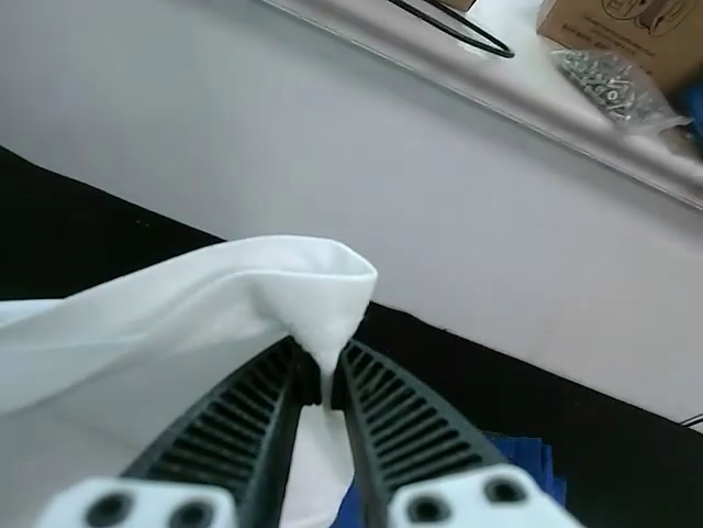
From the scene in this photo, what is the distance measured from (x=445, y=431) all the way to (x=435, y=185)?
36.8cm

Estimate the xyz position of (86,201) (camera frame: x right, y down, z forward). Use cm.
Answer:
(-24.4, -5.5, 43.6)

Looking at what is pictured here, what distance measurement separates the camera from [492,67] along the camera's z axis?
36.3 centimetres

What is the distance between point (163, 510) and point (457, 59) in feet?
1.18

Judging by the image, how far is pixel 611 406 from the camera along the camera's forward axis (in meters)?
0.51

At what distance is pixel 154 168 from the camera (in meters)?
0.47

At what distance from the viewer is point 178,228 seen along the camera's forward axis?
0.45m

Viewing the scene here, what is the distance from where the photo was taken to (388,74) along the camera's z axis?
1.240 feet

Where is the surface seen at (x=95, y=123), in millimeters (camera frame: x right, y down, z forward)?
(-243, -126, 449)

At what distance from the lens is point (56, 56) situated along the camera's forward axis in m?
0.41

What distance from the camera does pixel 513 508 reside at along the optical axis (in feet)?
0.24

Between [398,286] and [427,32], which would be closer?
[427,32]

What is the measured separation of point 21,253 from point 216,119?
7.40 inches

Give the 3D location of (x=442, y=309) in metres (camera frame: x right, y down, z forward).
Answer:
(0.082, 0.048, 0.522)

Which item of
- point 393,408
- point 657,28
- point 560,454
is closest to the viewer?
point 393,408

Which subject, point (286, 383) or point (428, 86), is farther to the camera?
point (428, 86)

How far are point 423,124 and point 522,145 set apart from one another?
81mm

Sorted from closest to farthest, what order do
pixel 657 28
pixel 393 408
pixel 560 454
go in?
pixel 393 408, pixel 657 28, pixel 560 454

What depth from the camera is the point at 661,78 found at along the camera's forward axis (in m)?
0.37

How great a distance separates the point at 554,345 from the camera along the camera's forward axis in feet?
1.77

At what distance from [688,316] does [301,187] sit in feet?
1.29

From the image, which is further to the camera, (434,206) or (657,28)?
(434,206)

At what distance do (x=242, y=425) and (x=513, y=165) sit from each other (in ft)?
1.21
